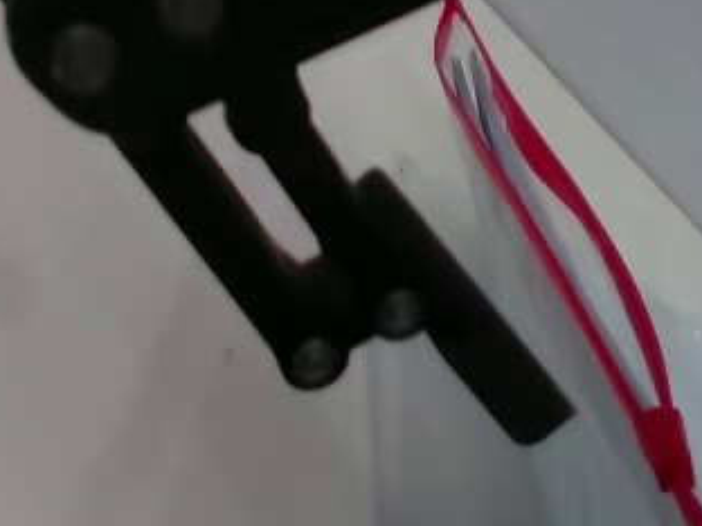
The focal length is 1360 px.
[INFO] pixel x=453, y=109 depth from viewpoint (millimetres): 464
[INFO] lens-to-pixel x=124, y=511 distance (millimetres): 306
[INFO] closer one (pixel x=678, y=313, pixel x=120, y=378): pixel x=120, y=378
